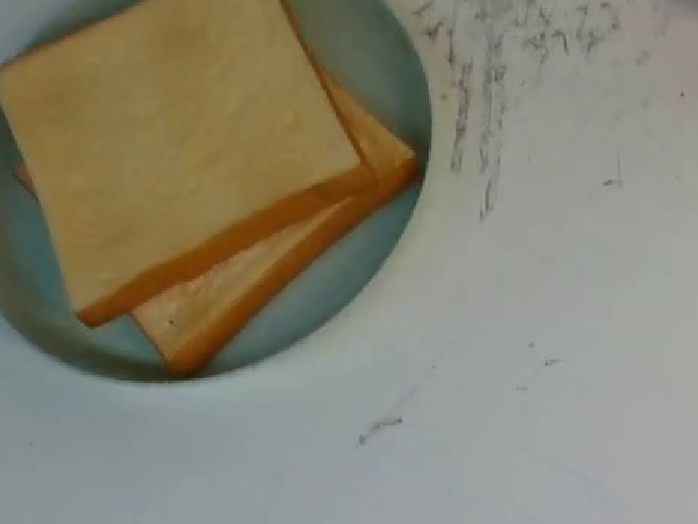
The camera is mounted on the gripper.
What's the z-distance of the plate seen at column 12, row 251 from the camera? No need to be exact.
Answer:
53 cm
Please tell me the depth of point column 212, row 194 as seen from the camera. No need to be exact.
Answer:
49 cm
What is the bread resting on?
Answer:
The bread is resting on a plate.
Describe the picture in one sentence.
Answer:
Two slices of bread are stacked on a round blue-green plate on a white surface with dark scuff marks.
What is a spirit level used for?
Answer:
A spirit level is used to check whether a surface is perfectly horizontal or vertical.
Let me check the distance from point column 26, row 38 to the plate seen at column 12, row 251. No need to be exact.
Answer:
10 cm
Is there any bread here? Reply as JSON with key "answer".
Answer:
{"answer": "yes"}
